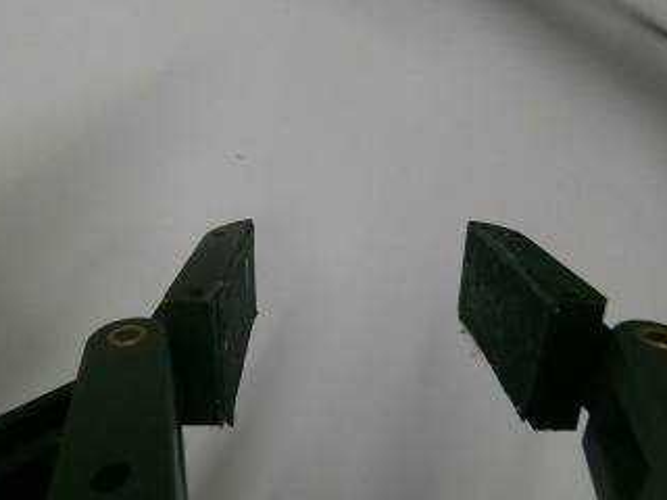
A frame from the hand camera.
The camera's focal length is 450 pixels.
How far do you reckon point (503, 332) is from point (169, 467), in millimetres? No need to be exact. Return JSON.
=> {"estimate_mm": 66}
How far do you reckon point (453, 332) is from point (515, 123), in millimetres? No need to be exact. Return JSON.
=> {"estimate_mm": 131}
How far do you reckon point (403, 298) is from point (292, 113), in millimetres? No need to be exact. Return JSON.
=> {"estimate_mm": 98}
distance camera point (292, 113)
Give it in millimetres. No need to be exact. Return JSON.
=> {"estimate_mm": 209}
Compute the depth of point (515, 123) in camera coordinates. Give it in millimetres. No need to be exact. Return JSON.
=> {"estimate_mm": 249}
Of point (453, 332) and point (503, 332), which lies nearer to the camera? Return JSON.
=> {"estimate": "point (503, 332)"}
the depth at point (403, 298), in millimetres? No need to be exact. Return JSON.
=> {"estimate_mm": 183}
